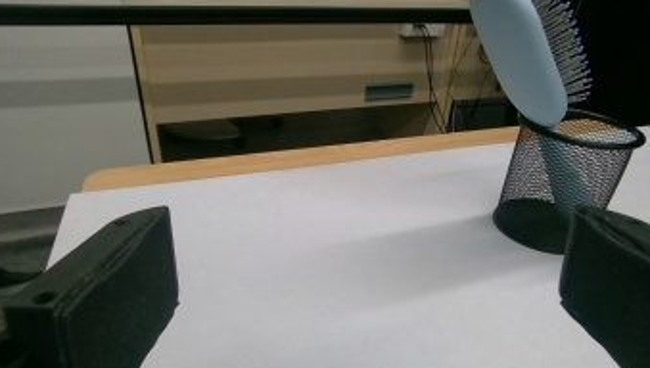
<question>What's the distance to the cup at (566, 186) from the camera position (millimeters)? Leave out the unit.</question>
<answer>312</answer>
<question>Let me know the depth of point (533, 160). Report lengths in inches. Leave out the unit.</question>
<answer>13</answer>
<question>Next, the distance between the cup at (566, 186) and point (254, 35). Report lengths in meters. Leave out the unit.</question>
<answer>1.25</answer>
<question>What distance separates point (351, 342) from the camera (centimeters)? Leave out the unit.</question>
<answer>25</answer>
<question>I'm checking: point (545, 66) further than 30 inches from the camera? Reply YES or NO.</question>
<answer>NO</answer>
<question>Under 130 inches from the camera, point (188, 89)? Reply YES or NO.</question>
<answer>YES</answer>
